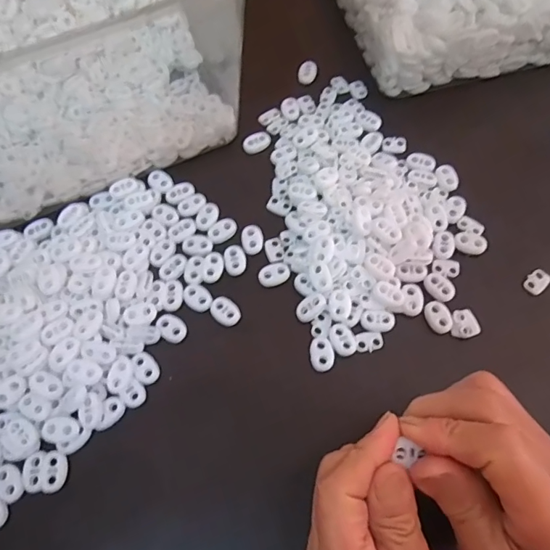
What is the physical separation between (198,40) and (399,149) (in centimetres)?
20.3

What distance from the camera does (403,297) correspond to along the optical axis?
31.3cm

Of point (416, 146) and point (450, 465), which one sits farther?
point (416, 146)

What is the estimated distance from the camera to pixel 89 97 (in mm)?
389

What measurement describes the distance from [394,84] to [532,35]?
0.112 meters

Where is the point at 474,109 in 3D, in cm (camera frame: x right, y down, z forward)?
(17.3, -14.3, 39.8)

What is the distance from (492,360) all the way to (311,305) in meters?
0.125

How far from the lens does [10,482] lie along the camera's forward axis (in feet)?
0.914

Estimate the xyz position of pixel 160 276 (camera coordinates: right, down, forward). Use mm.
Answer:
(-83, 1, 333)

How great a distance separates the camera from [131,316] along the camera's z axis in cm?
31.5

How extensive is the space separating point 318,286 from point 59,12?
319 mm

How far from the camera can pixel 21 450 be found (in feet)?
0.924

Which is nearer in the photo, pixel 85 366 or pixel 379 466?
pixel 379 466

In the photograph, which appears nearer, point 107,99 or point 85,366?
point 85,366

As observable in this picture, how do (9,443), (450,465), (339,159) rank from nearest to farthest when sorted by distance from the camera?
(450,465) < (9,443) < (339,159)

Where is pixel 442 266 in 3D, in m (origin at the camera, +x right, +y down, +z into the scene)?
(0.121, -0.006, 0.332)

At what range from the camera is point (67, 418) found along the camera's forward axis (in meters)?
0.289

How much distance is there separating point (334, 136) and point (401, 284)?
0.141 metres

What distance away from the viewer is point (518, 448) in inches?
7.36

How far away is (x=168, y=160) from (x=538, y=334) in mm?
305

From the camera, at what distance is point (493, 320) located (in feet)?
1.036

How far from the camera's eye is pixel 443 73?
38.9 centimetres

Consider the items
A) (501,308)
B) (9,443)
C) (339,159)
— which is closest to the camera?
(9,443)
